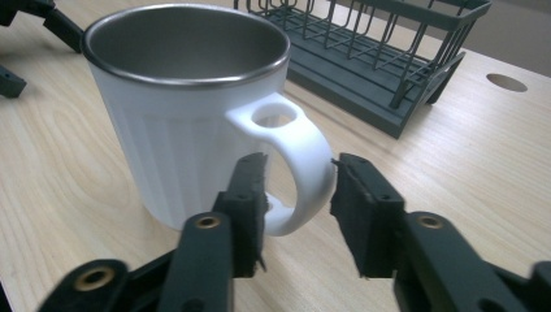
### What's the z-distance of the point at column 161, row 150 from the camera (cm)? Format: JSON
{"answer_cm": 9.7}

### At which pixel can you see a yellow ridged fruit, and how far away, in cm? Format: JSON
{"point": null, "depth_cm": null}

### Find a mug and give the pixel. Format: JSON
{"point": [189, 117]}

